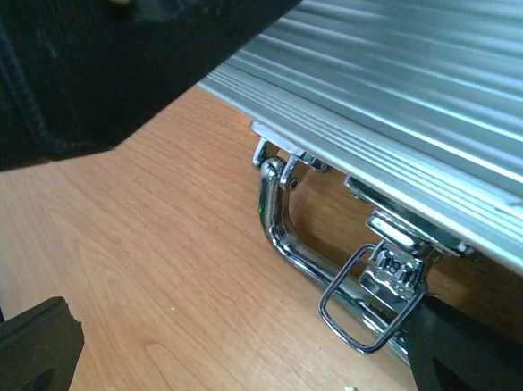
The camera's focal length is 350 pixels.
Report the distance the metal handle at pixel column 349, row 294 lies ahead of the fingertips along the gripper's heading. 0.017 meters
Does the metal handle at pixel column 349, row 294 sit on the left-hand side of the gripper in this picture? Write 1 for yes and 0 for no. 0
